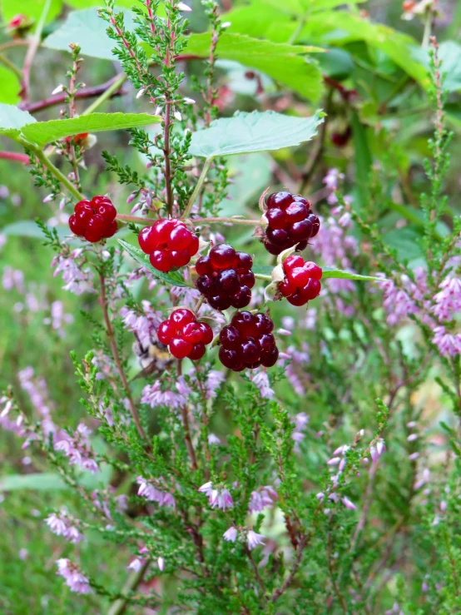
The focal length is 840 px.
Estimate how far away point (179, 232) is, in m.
0.210
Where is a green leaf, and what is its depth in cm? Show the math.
Position in the image: (85, 125)
Opposite edges: (23, 133), (160, 118)
Size in the image = sqrt((160 - 23)^2 + (133 - 118)^2) = 138 px
Physical size: about 3.5 cm
Distance from the camera = focal length * physical size / size in the image = 840 * 3.5 / 138 = 21.3 cm
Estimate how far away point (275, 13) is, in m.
0.382
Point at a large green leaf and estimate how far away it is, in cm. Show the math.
Position in the image: (265, 60)
Opposite edges: (190, 35), (320, 76)
Size in the image = sqrt((320 - 190)^2 + (76 - 35)^2) = 136 px
Physical size: about 5.0 cm
Distance from the camera = focal length * physical size / size in the image = 840 * 5.0 / 136 = 30.9 cm
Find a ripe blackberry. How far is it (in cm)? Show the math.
Position in the image: (225, 277)
Opposite edges: (217, 245), (233, 306)
Size in the image = sqrt((233 - 217)^2 + (306 - 245)^2) = 63 px
Physical size: about 1.6 cm
Distance from the camera = focal length * physical size / size in the image = 840 * 1.6 / 63 = 21.3 cm
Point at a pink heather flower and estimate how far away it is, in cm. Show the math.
Position in the image: (166, 395)
Opposite edges: (141, 398), (190, 392)
Size in the image = sqrt((190 - 141)^2 + (398 - 392)^2) = 49 px
Physical size: about 1.5 cm
Distance from the camera = focal length * physical size / size in the image = 840 * 1.5 / 49 = 25.7 cm
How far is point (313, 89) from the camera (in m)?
0.330
